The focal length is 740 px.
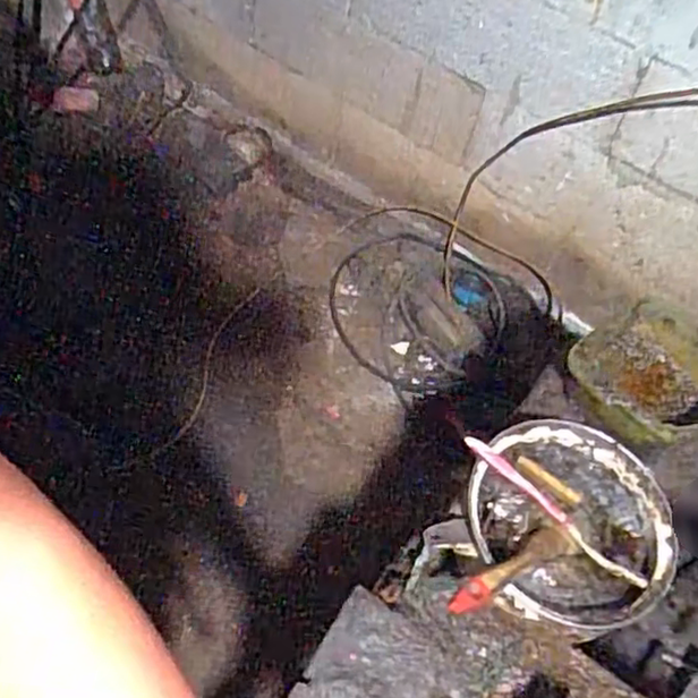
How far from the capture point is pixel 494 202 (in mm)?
1567

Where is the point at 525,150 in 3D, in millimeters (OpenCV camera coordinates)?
(340, -384, 1426)

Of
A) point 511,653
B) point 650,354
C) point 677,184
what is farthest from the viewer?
point 677,184

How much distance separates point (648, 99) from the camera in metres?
1.192

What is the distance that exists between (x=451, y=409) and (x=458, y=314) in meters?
0.234

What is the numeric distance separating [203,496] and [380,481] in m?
0.350

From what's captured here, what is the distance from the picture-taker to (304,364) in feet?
5.265

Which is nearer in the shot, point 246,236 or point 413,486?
point 413,486

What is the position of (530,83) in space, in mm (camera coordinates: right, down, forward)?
(329, -480, 1334)

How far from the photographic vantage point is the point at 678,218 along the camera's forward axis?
1.325 meters

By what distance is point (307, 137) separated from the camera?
183.3 centimetres

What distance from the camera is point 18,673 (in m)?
0.323

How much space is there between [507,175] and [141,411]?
35.03 inches

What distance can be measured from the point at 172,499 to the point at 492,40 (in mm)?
1045

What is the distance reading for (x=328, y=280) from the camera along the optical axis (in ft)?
5.650

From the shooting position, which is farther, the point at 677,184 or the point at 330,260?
the point at 330,260

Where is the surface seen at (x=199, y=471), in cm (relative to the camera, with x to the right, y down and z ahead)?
(-29.8, 24.6, 147.8)

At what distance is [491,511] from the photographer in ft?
2.098

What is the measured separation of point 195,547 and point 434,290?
0.757 m

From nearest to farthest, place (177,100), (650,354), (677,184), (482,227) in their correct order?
1. (650,354)
2. (677,184)
3. (482,227)
4. (177,100)

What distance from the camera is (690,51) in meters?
1.122

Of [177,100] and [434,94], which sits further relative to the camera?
[177,100]

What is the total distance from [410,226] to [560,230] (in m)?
0.376
